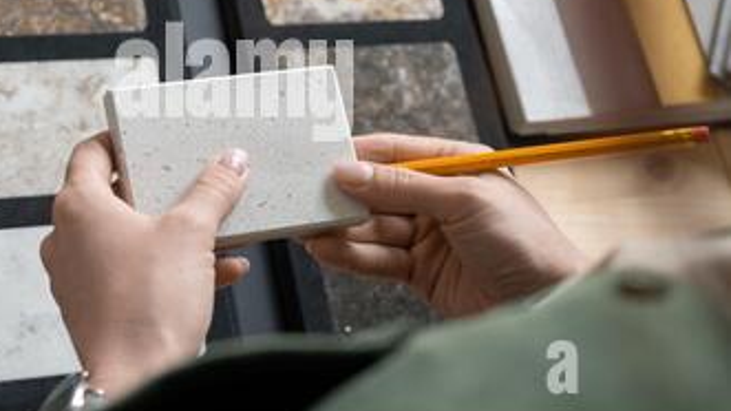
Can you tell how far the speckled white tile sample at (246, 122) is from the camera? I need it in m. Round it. Around 0.80 meters.
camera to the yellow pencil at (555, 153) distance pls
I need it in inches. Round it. Around 32 inches.
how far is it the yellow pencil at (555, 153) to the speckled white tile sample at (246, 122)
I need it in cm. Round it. Around 13 centimeters.
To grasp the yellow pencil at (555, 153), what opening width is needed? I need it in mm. Around 6 millimeters.
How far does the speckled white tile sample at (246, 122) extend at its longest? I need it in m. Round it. Around 0.10 meters.
